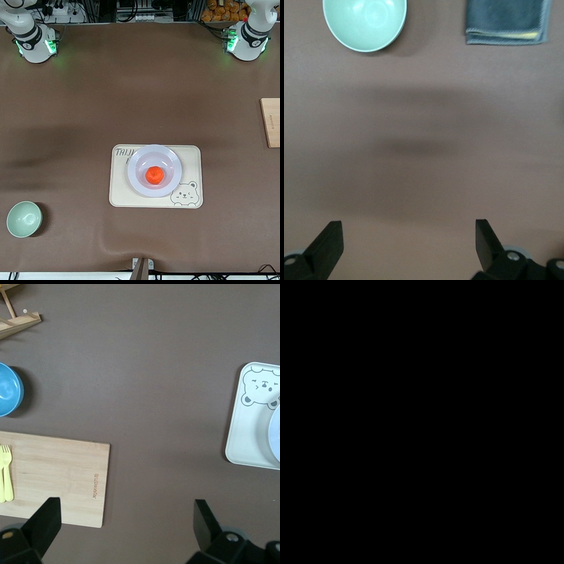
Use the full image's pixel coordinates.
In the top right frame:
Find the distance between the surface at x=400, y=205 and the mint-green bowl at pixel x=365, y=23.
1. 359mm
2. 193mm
1
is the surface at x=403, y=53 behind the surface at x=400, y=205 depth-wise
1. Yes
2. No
2
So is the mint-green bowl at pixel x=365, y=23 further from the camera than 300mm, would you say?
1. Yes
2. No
1
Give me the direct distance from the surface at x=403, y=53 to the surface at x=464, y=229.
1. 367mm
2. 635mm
1
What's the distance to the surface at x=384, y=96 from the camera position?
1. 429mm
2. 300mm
1
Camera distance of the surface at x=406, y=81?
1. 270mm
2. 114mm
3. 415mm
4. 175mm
3
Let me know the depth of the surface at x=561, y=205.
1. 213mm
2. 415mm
2
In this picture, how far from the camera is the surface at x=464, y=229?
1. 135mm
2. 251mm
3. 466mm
3
